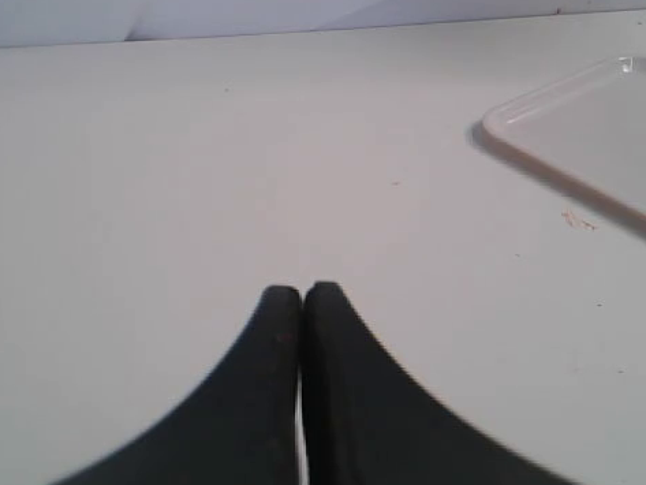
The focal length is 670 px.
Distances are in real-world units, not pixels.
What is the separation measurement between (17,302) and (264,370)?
328 mm

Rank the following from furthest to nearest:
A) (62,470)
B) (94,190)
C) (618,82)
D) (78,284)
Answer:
(618,82) → (94,190) → (78,284) → (62,470)

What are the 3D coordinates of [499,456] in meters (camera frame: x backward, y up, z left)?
(-0.071, -0.021, -0.017)

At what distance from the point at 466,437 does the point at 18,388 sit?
309mm

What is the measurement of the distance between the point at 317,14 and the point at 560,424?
46.8 cm

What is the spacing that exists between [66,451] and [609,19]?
23.94 inches

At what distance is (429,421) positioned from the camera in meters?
0.08

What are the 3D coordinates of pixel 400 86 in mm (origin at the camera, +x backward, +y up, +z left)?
(-562, 132, -66)

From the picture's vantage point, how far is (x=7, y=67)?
621mm

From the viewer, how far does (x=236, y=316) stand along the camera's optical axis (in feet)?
1.19

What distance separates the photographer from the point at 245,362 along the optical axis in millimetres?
96

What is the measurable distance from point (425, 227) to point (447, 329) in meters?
0.08

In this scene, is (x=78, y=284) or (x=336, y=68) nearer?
(x=78, y=284)

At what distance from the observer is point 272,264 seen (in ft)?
1.29

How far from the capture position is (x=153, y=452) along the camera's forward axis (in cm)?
7.0

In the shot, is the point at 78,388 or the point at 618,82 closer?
the point at 78,388

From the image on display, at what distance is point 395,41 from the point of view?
635mm

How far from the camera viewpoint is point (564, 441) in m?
0.30

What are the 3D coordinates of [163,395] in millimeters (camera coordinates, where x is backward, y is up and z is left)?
(-326, -72, 76)

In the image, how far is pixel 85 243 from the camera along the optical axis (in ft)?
1.36

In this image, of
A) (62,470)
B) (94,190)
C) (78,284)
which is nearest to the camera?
(62,470)

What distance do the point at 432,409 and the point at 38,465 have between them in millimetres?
269

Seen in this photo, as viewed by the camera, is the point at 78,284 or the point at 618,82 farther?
the point at 618,82
